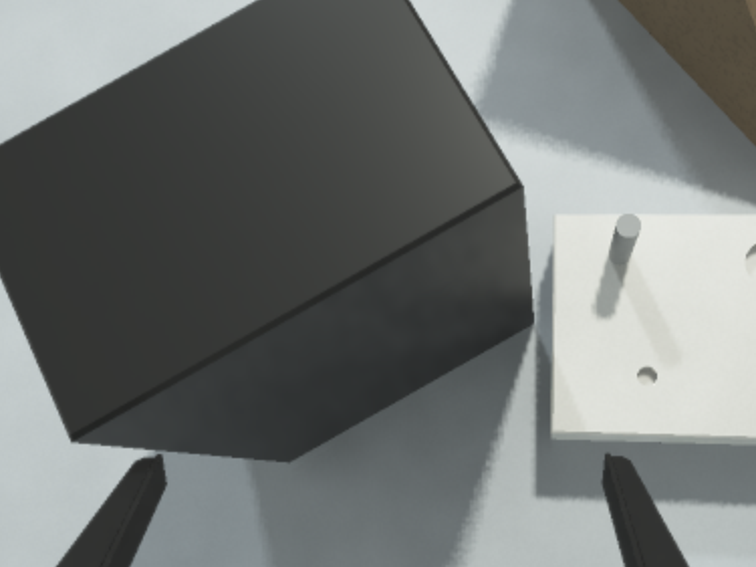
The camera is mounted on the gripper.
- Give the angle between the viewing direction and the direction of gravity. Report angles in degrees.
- 17°
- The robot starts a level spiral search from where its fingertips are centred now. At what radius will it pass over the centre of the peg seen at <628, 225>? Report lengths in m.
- 0.06 m
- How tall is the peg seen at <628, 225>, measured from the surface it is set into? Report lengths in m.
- 0.02 m
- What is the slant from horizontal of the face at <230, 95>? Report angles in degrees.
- 0°
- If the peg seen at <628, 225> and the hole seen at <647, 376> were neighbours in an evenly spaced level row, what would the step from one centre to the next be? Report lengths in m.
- 0.03 m
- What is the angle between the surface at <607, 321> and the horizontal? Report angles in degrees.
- 0°
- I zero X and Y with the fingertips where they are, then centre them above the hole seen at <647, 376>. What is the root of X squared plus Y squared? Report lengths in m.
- 0.05 m
